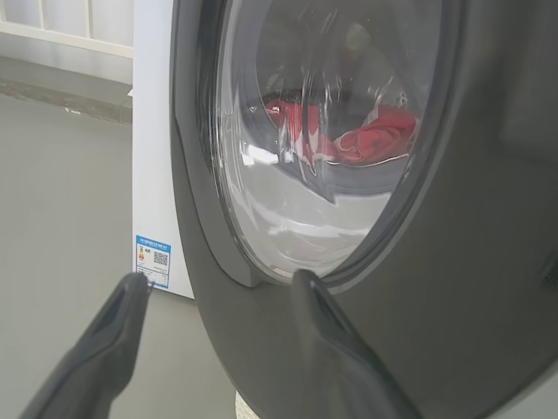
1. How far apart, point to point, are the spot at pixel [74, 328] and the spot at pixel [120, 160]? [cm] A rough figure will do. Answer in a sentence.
The distance of the spot at pixel [74, 328] from the spot at pixel [120, 160] is about 63cm.
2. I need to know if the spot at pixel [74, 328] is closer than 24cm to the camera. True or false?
false
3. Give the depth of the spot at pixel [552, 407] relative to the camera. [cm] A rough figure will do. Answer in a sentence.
In camera coordinates, the spot at pixel [552, 407] has a depth of 76cm.
